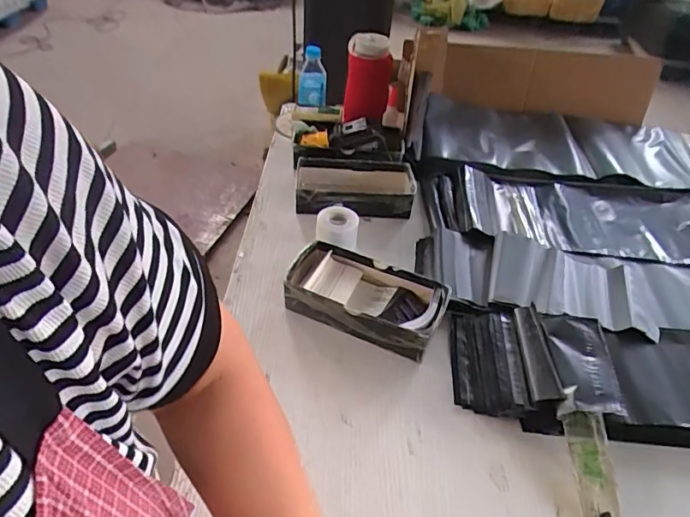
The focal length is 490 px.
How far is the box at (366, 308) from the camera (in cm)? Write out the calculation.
Edge pixels: (289, 266), (437, 327)
Actual span ≈ 23.0 cm
Apparent span = √((437 - 289)² + (327 - 266)²) = 160 px
Distance from the camera = focal length · actual span / apparent span = 490 · 23.0 / 160 = 70.4 cm
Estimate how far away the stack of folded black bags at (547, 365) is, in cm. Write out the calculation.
Edge pixels: (451, 364), (612, 361)
Actual span ≈ 21.3 cm
Apparent span = √((612 - 451)² + (364 - 361)²) = 161 px
Distance from the camera = focal length · actual span / apparent span = 490 · 21.3 / 161 = 64.8 cm
